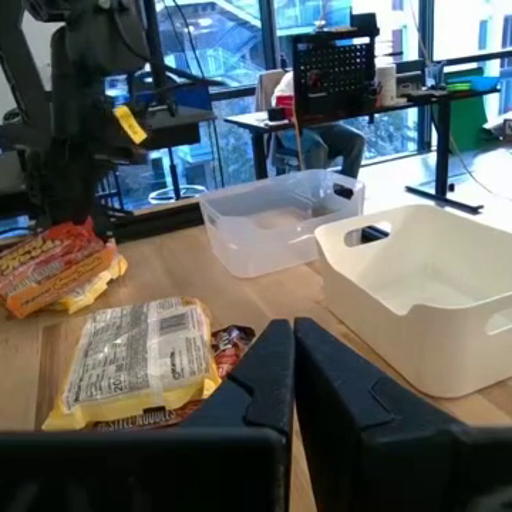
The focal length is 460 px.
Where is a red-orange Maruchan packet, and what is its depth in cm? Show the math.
Pixel: (54, 262)
Endpoints: (37, 237), (65, 293)
Size in the image = √((65 - 37)² + (293 - 237)²) = 63 px
Actual size ≈ 7.4 cm
Distance = focal length · actual size / size in the image = 460 · 7.4 / 63 = 54.0 cm
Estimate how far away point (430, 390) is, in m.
0.336
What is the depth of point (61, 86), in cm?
48.2
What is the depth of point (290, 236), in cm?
57.8
